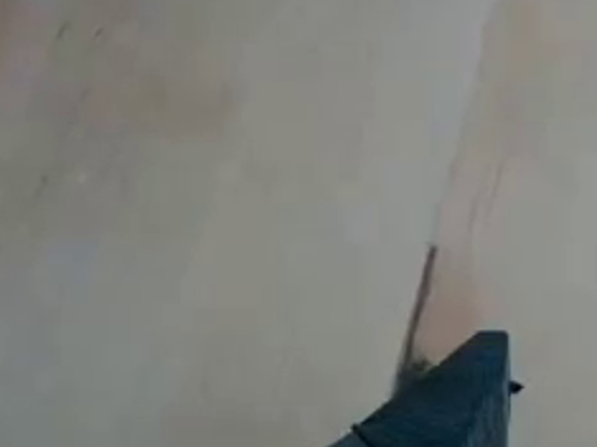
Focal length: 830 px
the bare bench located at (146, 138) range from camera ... 6.8 inches
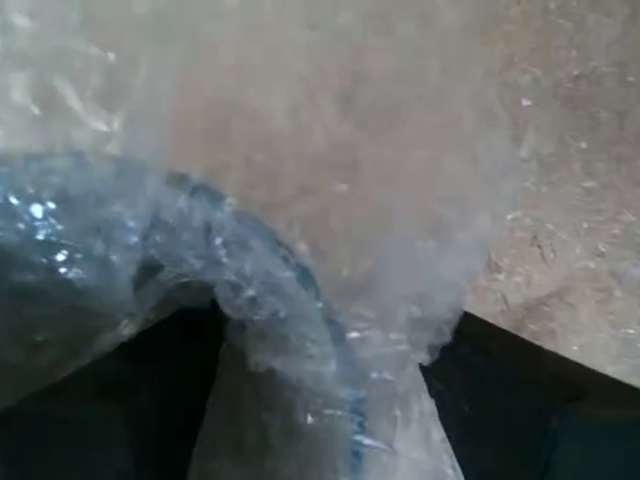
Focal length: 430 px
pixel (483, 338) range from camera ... 3.2 inches
